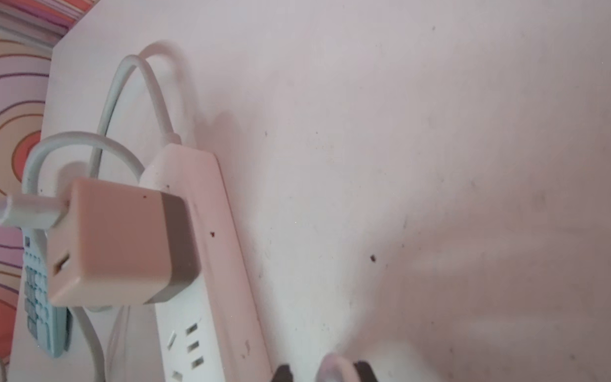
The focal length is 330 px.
Please compute the straight-line distance between the spot at pixel (228, 124) and the spot at pixel (545, 146). Measure in cm. Answer in JSON.
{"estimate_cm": 15.2}

How much farther from the viewer is the spot at pixel (4, 64) than the spot at pixel (545, 146) in cm? Answer in JSON.
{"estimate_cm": 45.6}

distance from camera to the spot at pixel (288, 188) in cm? Answer in JSON.
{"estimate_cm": 15.1}

If you measured from the camera, how much farther would the spot at pixel (22, 152) be than the spot at pixel (429, 367) in cm? Answer in JSON.
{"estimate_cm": 46.1}

Estimate how far from the lens the spot at pixel (228, 124) is. Measure in cm. Answer in JSON.
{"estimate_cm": 19.0}

